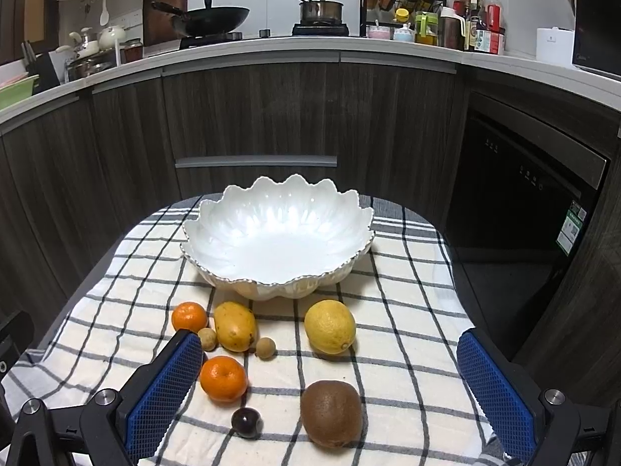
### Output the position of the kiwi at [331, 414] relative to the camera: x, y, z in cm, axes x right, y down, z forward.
0.2, 14.2, 22.5

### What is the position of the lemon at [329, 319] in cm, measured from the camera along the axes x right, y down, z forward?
0.0, 8.1, 31.1

